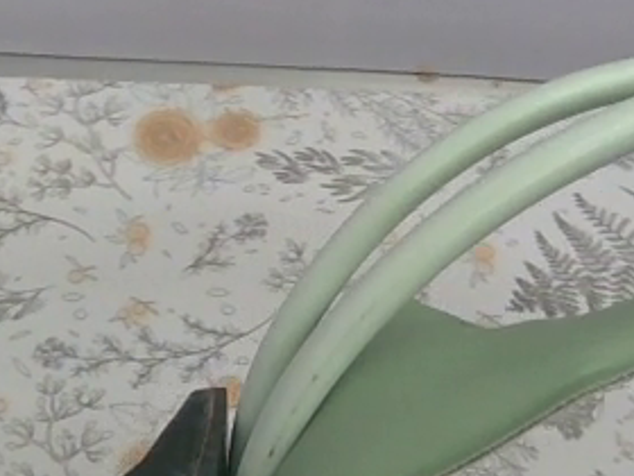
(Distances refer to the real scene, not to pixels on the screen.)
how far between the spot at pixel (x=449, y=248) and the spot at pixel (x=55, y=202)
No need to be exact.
About 43 centimeters.

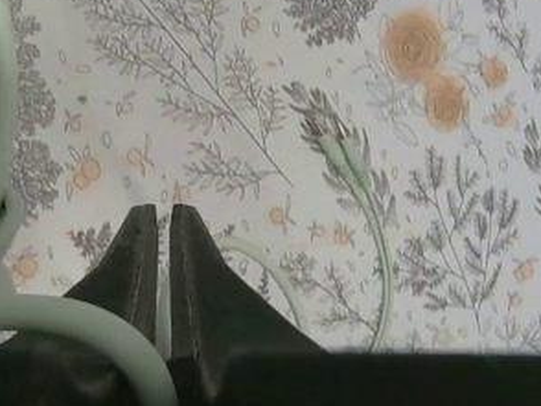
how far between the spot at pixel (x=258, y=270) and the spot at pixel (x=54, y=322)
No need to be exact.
About 33 centimeters.

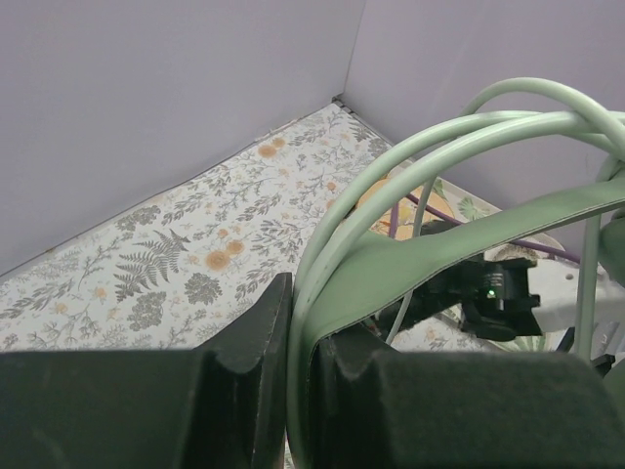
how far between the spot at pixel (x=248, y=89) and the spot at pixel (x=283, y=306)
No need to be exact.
About 72 centimeters.

